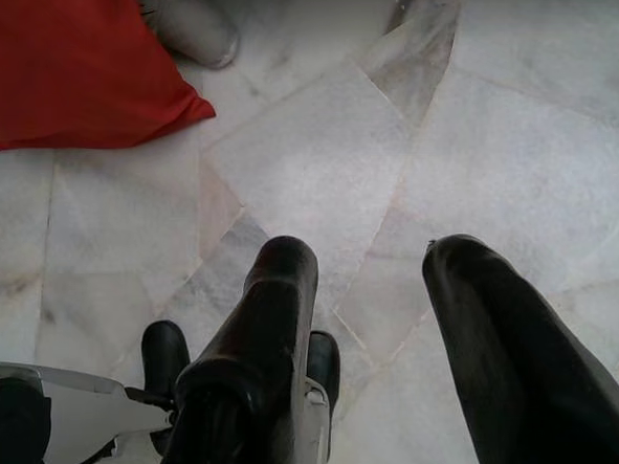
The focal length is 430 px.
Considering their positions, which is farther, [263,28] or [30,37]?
[263,28]

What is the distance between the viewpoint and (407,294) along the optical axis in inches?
25.13

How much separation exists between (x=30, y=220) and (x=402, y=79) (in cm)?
68.1

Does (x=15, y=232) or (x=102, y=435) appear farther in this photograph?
(x=15, y=232)

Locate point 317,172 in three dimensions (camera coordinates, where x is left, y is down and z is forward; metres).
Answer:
(-0.013, -0.097, 0.680)

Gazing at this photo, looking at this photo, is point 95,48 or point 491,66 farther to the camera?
point 491,66

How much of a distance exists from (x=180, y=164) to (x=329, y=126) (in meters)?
0.258

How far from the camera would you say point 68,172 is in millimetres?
726

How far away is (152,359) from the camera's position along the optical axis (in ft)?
2.098

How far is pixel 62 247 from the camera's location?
70.8 cm

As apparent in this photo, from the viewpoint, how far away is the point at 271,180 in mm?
685

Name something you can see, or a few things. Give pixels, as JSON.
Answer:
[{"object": "grey cushion", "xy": [177, 16]}]

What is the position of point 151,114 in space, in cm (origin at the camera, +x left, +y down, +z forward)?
(23.5, -17.4, 61.3)

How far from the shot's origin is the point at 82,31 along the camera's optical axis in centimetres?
45.3

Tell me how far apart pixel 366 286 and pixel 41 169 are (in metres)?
0.600

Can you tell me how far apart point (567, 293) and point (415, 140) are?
0.318 metres

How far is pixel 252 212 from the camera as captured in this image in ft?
2.234

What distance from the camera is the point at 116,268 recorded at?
0.692m
